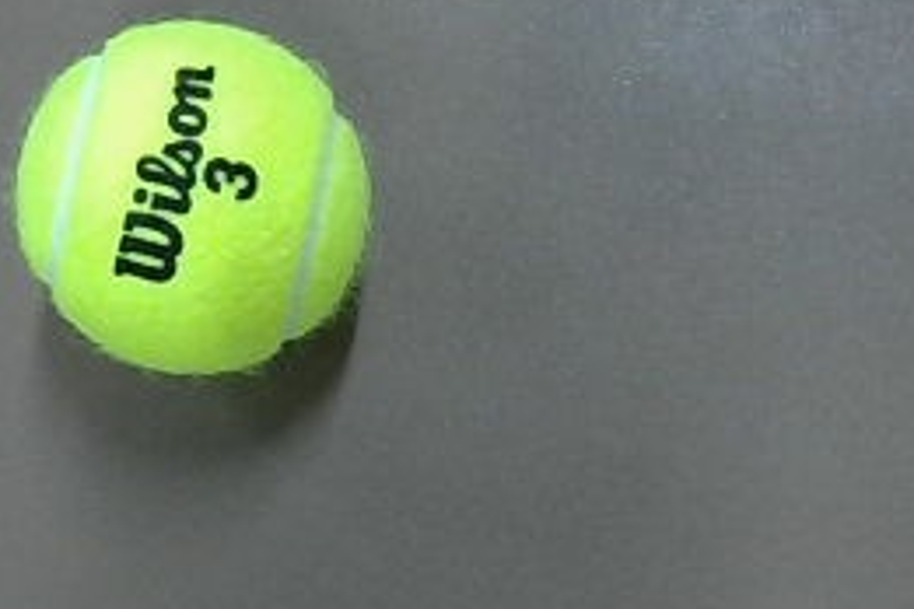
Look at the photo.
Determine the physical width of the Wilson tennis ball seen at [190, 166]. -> Approximately 6.7 cm.
